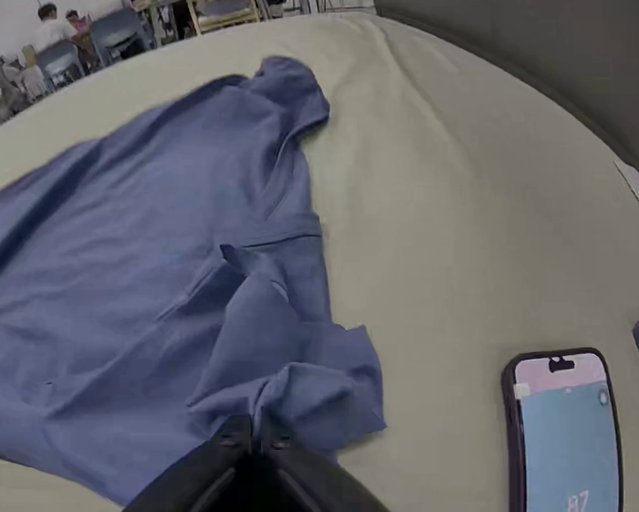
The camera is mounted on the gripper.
1. Please report the distance between the lens and pixel (x=363, y=430).
Its depth is about 12.7cm.
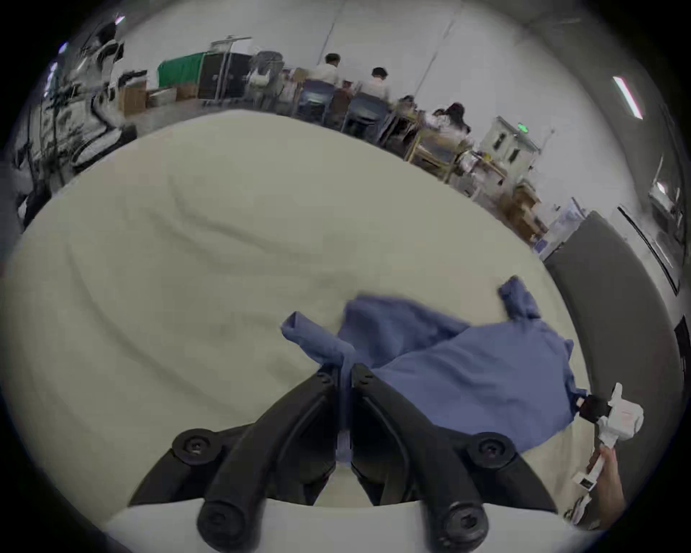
2. Please report the distance between the lens and pixel (x=201, y=407).
Its depth is about 10.6cm.
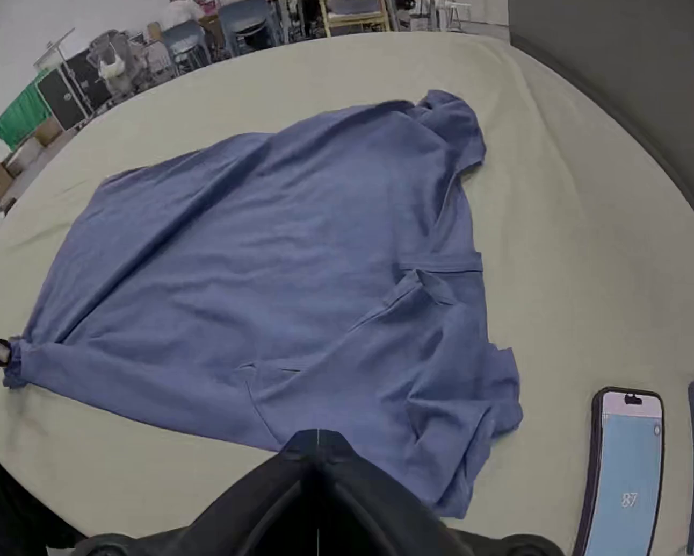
3. Please report the distance between the lens and pixel (x=273, y=297).
Its depth is about 26.2cm.
